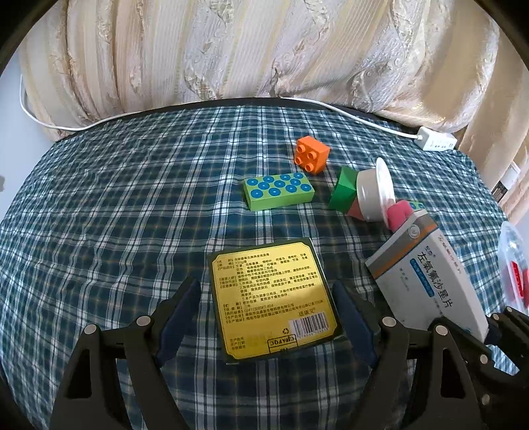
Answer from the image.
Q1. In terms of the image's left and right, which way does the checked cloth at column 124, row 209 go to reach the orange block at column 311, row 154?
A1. right

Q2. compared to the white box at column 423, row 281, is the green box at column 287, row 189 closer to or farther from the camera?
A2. farther

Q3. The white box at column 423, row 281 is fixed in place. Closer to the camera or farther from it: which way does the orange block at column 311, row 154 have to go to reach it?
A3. closer

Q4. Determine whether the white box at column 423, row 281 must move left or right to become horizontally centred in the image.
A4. left

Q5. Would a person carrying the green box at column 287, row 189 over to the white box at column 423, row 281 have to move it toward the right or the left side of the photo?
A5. right

